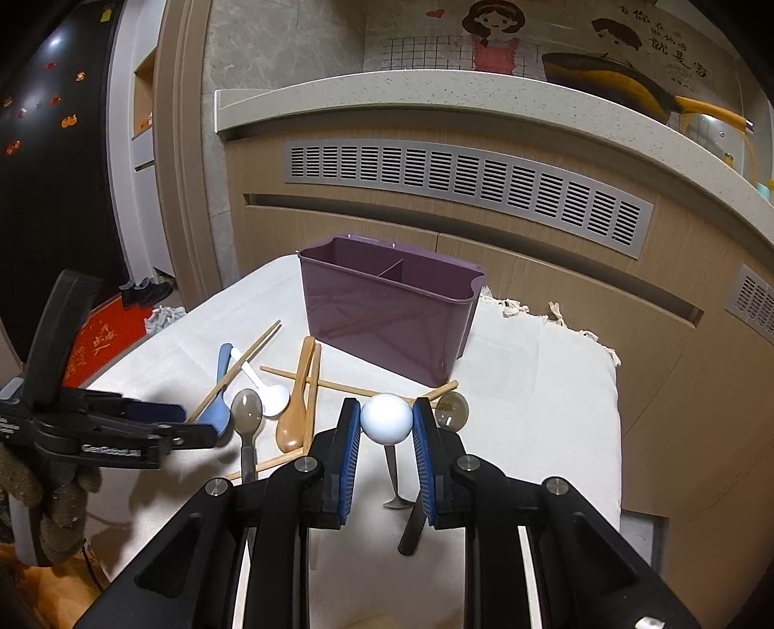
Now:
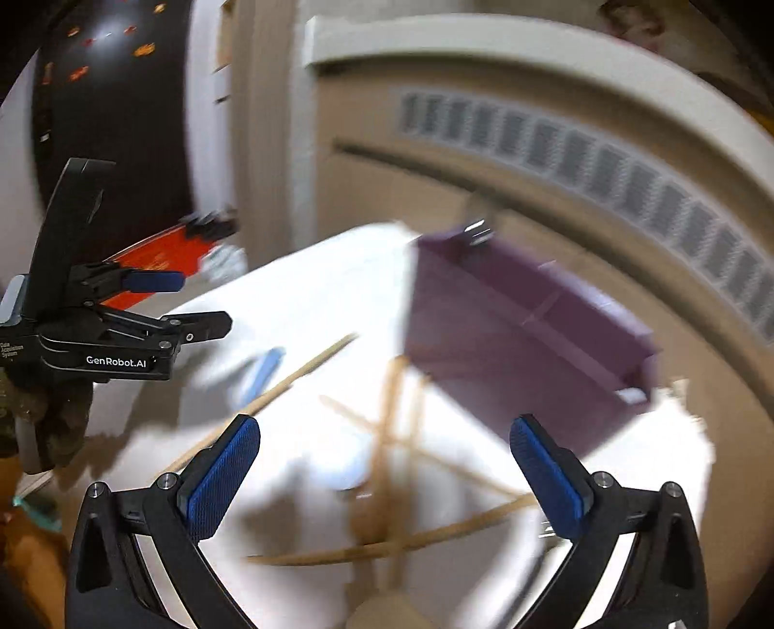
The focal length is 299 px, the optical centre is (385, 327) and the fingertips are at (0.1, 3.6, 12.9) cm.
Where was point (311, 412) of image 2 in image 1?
[256, 377]
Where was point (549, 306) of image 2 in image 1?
[401, 268]
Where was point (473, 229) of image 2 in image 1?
[340, 236]
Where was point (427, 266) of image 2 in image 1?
[309, 268]
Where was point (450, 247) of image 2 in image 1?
[323, 251]
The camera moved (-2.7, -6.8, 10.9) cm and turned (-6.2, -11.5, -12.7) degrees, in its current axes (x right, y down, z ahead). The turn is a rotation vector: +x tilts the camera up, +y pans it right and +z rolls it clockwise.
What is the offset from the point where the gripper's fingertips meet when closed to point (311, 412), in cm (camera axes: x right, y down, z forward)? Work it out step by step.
Same point in image 1: (256, 377)
Lens distortion: small
With the camera's turn undone = (256, 377) rotated by (6.2, 11.5, 12.7) degrees = (319, 321)
Disparity in y = 321 - 412 = -91 px
Pixels from centre = 321 - 327 = -6 px
Depth = (focal length * move down - pixels from centre * move ahead) / disparity = (299 * (-6.8) - (-6) * 10.9) / (-91) = (-2033.2 - (-65.4)) / (-91) = -1967.8 / (-91) = 21.6 cm
Right of the camera ≈ -5.6 cm
Down from the camera ≈ 6.5 cm
Offset = (right, down, depth) - fingertips = (-5.6, 6.5, 21.6) - (0.1, 3.6, 12.9) = (-5.7, 2.9, 8.7) cm
Would closing now pinch that exact spot? no
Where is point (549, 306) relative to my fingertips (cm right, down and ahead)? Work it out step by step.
Same point in image 1: (401, 268)
Lens distortion: too large to triangulate
Depth ≈ 20.2 cm
Right of the camera ≈ 12.5 cm
Down from the camera ≈ -1.6 cm
Offset = (right, down, depth) - fingertips = (12.5, -1.6, 20.2) - (0.1, 3.6, 12.9) = (12.4, -5.2, 7.3) cm
Would closing now pinch that exact spot? no
